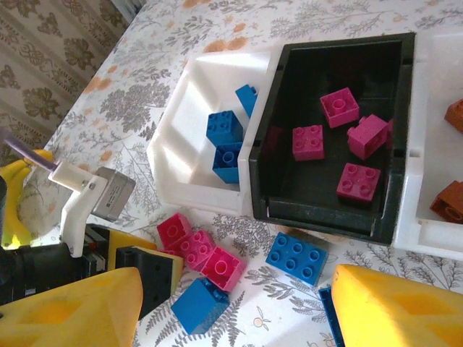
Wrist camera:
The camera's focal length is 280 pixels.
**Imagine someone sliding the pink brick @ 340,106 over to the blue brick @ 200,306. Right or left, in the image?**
Left

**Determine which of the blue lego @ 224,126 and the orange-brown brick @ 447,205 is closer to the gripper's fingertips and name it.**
The orange-brown brick

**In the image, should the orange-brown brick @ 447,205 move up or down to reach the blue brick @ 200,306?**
Down

